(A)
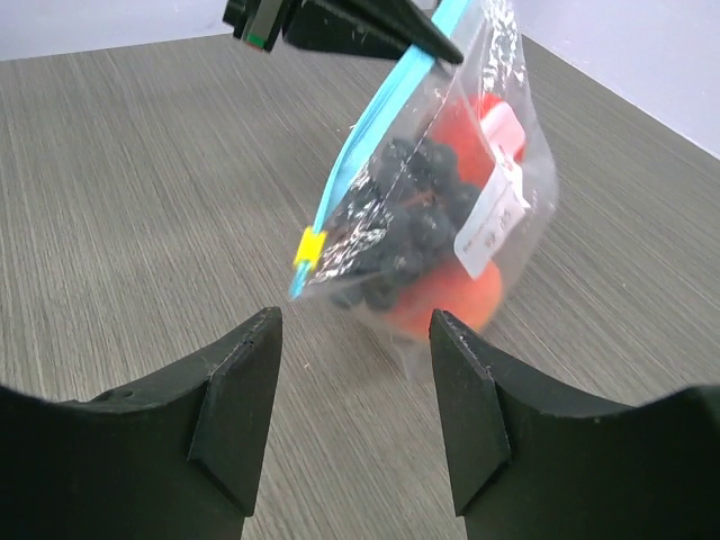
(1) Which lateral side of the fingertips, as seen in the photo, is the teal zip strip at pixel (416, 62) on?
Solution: right
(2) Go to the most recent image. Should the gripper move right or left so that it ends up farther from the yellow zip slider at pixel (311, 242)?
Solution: right
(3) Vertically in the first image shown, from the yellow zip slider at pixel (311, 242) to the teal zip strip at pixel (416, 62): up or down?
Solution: up
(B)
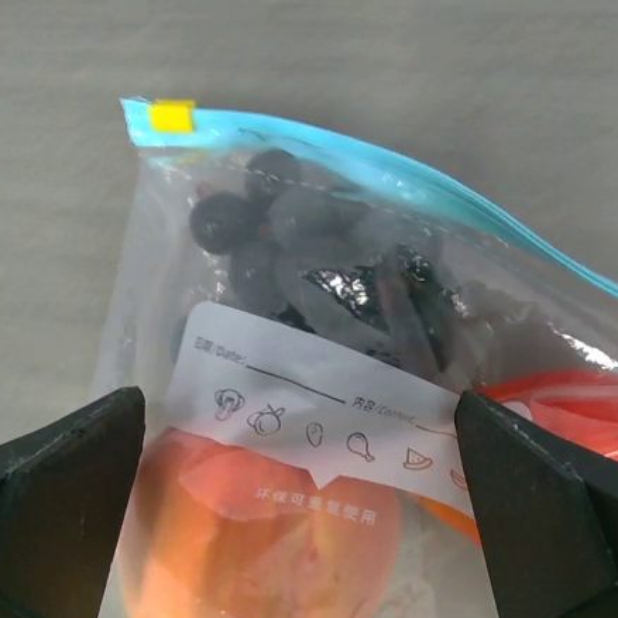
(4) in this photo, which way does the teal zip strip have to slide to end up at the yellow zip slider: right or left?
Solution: left
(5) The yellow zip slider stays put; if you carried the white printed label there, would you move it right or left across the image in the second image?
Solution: left
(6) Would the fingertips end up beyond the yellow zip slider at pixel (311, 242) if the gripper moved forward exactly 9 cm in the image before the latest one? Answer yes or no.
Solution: yes
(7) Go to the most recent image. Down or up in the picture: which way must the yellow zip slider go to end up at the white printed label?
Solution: down
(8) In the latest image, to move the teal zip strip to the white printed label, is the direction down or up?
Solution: down
